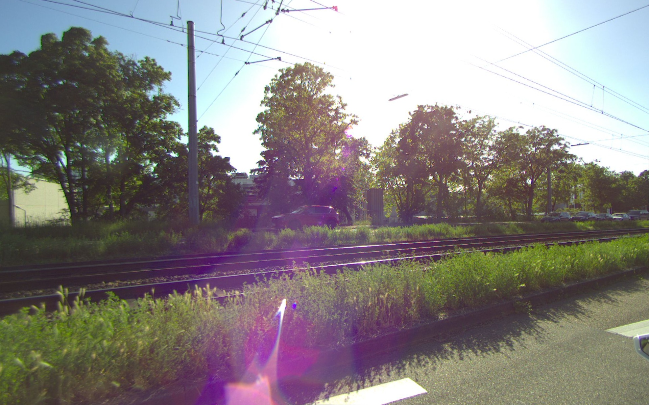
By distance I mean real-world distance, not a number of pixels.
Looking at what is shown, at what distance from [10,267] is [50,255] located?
779mm

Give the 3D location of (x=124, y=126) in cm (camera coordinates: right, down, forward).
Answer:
(-1153, -431, 1899)

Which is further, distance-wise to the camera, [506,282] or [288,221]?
[288,221]

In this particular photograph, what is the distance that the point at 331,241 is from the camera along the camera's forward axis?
42.0ft

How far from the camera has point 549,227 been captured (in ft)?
73.4

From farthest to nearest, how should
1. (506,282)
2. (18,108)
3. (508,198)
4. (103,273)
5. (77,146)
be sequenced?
(508,198) > (77,146) > (18,108) > (103,273) > (506,282)

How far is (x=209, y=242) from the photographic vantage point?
34.9 feet

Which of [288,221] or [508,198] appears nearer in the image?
[288,221]

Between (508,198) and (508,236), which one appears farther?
(508,198)

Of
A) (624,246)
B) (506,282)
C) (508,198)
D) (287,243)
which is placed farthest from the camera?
(508,198)

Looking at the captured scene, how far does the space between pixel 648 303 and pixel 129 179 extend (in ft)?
76.9

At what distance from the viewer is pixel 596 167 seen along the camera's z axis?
193ft

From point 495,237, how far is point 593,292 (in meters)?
11.7

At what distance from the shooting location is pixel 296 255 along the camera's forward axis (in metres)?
10.7

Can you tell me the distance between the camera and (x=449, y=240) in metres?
15.1

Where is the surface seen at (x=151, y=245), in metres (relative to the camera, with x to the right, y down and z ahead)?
(-5.12, 1.13, 9.73)

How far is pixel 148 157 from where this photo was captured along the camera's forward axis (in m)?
24.1

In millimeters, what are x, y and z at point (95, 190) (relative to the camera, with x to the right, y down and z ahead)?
(-14191, -866, 20356)

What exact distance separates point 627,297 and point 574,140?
36.6 metres

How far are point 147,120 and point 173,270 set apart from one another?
16.1 meters

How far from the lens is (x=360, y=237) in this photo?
13.7 metres

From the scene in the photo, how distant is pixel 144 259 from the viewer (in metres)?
9.00

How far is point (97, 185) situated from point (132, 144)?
3.25 metres
